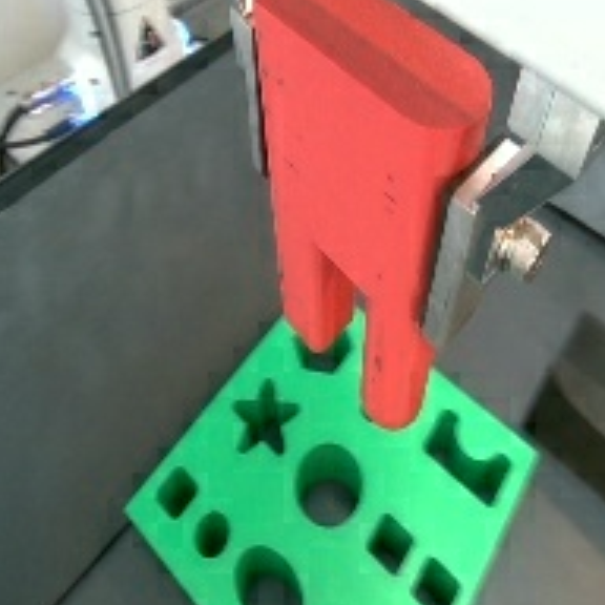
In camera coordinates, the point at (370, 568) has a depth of 34.3 cm.
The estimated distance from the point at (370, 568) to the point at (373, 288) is 24.6 cm.
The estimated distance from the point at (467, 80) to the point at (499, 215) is 2.5 cm.
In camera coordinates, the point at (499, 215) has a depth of 10.5 cm.
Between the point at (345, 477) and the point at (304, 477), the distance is 3.7 cm.
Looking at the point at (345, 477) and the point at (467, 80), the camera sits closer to the point at (467, 80).
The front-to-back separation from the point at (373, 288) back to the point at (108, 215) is 26.5 cm.
